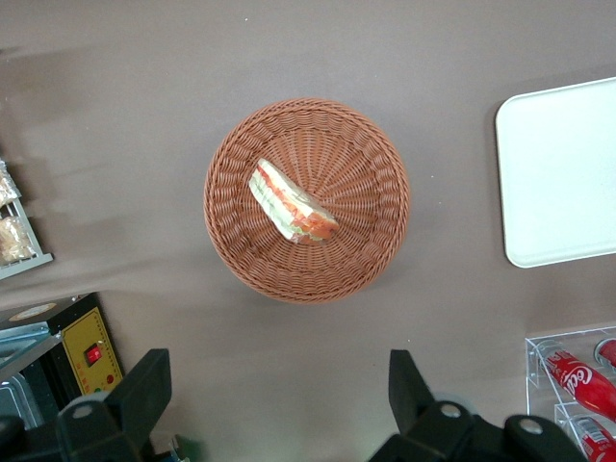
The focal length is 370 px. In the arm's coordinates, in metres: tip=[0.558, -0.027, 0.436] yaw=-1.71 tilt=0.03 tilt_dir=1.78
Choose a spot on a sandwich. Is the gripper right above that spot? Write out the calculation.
Sandwich: pixel (292, 203)
Going straight down, the gripper lands at: (306, 232)
Gap right in the picture ≈ -0.017 m
Gap up in the picture ≈ 0.038 m
Picture right, in the arm's axes = (cos(yaw), sin(yaw)) = (cos(-1.71), sin(-1.71)) = (-0.139, -0.990)
Picture up, in the arm's axes = (-sin(yaw), cos(yaw)) = (0.990, -0.139)
Move = gap right · picture right + gap up · picture up = -0.017 · (-0.139, -0.990) + 0.038 · (0.990, -0.139) = (0.040, 0.012) m
New position = tip + move = (0.558, -0.027) + (0.040, 0.012) = (0.598, -0.015) m
Distance to move = √(0.040² + 0.012²) = 0.042 m
Lined up (within 0.02 m)? 0.042 ≥ 0.02, so no
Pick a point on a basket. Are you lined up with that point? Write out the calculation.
Basket: pixel (380, 241)
Going straight down, the gripper lands at: (306, 232)
Gap right in the picture ≈ 0.109 m
Gap up in the picture ≈ -0.026 m
Picture right, in the arm's axes = (cos(yaw), sin(yaw)) = (cos(-1.71), sin(-1.71)) = (-0.139, -0.990)
Picture up, in the arm's axes = (-sin(yaw), cos(yaw)) = (0.990, -0.139)
Move = gap right · picture right + gap up · picture up = 0.109 · (-0.139, -0.990) + (-0.026) · (0.990, -0.139) = (-0.041, -0.104) m
New position = tip + move = (0.558, -0.027) + (-0.041, -0.104) = (0.517, -0.131) m
Distance to move = √((-0.041)² + (-0.104)²) = 0.112 m
Lined up (within 0.02 m)? 0.112 ≥ 0.02, so no
